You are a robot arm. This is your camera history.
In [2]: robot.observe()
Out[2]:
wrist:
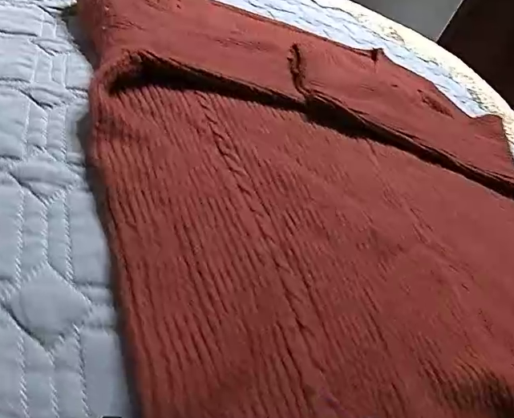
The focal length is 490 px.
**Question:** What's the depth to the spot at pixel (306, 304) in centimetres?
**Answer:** 16.6 centimetres

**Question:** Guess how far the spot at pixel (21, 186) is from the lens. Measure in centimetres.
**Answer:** 16.4 centimetres

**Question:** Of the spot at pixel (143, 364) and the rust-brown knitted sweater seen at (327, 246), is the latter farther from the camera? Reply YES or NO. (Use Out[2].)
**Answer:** YES

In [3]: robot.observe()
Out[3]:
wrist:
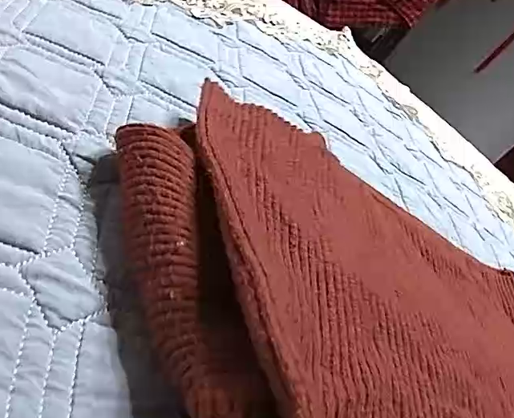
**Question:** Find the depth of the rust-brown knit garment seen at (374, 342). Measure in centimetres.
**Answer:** 17.0 centimetres

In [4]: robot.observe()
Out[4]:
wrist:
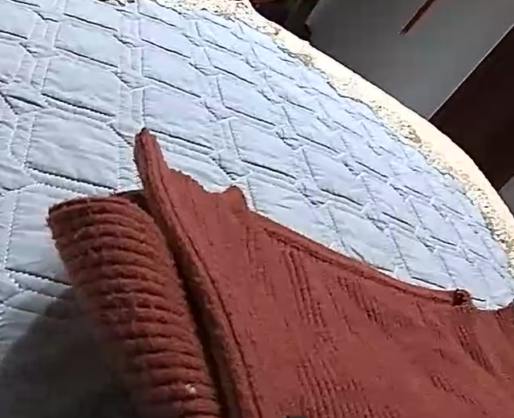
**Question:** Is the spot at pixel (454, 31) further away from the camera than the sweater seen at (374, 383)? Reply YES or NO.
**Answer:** YES

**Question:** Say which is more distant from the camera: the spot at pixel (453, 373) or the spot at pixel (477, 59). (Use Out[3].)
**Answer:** the spot at pixel (477, 59)

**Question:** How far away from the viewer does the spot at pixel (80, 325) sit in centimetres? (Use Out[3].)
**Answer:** 13.0 centimetres

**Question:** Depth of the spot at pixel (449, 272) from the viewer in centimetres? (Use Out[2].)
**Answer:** 22.4 centimetres

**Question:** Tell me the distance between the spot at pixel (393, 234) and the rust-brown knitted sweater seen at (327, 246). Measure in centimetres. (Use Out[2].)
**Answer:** 4.7 centimetres

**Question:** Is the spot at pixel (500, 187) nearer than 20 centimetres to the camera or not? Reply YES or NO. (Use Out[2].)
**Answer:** NO

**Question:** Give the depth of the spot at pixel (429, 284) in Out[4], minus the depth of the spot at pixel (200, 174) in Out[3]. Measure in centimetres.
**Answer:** 16.4 centimetres

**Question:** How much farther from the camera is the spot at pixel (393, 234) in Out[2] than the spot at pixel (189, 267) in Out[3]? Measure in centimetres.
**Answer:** 8.8 centimetres

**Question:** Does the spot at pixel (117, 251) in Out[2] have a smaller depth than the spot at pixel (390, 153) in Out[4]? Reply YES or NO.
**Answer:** YES

